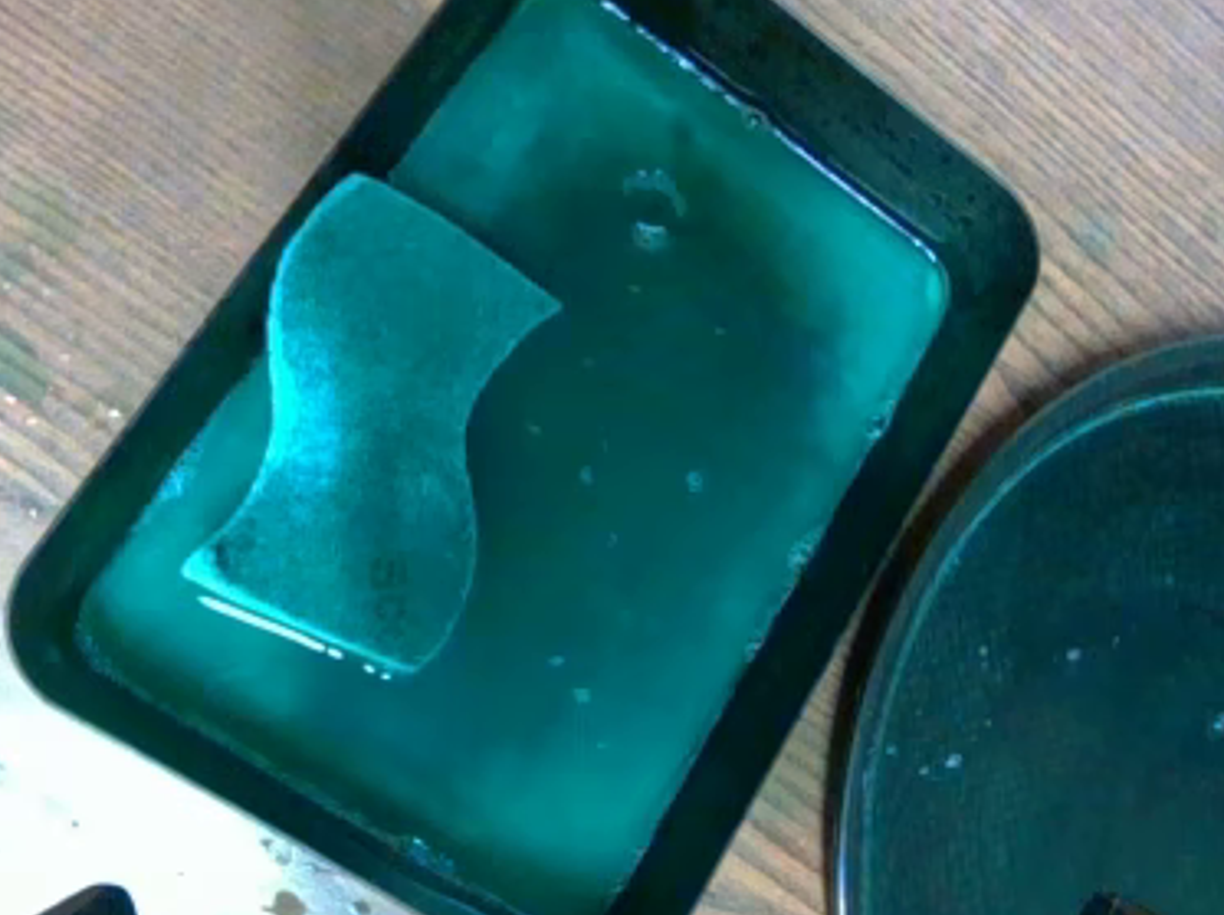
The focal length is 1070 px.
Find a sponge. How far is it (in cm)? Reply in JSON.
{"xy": [369, 424], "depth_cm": 27.4}
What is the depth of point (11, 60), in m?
0.288
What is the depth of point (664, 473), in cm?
32.7
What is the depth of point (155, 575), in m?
0.285
